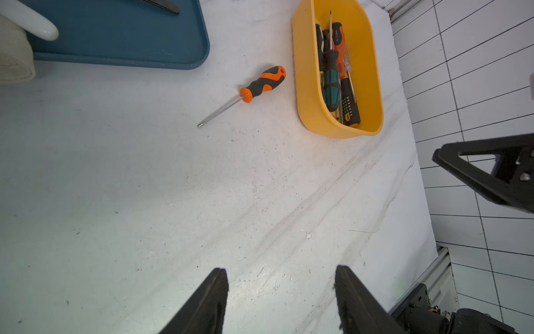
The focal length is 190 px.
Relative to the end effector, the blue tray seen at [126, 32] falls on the left.
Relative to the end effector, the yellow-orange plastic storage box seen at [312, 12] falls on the right.
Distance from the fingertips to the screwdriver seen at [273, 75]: twenty-four centimetres.
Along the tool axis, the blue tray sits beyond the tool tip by seventeen centimetres.
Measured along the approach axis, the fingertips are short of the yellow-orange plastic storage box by twenty-seven centimetres.
